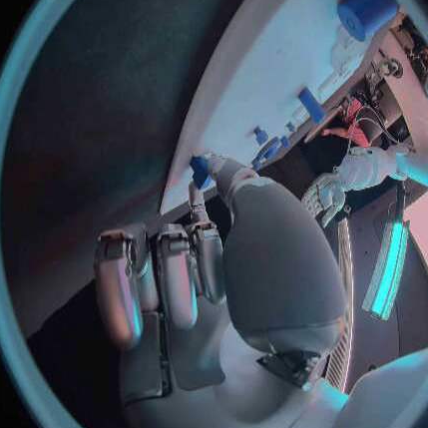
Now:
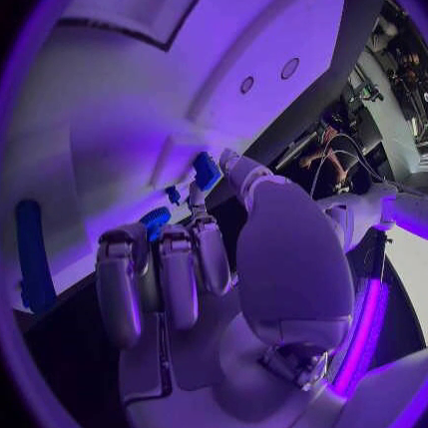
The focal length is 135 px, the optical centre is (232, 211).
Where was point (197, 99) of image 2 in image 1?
[322, 84]
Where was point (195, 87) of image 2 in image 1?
[324, 80]
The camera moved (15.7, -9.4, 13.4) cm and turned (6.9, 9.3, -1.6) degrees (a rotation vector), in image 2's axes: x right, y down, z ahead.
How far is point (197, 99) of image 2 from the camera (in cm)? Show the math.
Same point in image 1: (322, 84)
Lens distortion: too large to triangulate
Depth by eye ≈ 7.6 cm
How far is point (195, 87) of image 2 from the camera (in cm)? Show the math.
Same point in image 1: (324, 80)
Lens distortion: too large to triangulate
Depth by eye ≈ 6.8 cm
